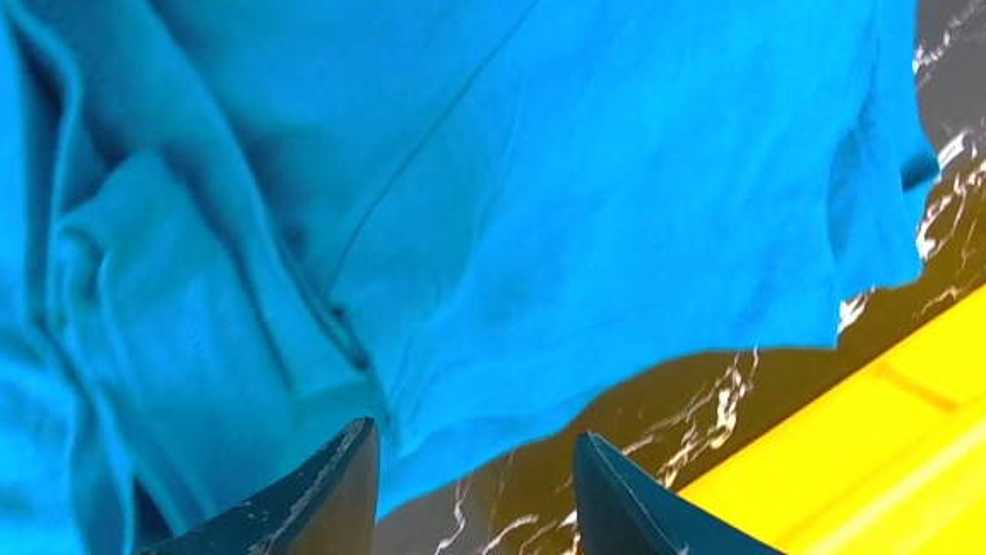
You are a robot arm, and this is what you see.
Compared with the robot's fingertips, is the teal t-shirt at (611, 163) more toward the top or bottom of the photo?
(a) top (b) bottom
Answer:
a
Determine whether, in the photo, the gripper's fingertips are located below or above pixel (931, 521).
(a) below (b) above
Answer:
b
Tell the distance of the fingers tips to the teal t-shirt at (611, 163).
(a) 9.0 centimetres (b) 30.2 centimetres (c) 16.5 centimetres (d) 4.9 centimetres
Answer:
a
